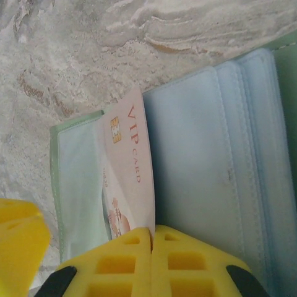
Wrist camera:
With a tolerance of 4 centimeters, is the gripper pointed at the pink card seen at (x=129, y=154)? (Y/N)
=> Y
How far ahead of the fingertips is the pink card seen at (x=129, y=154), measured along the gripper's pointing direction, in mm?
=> 22 millimeters
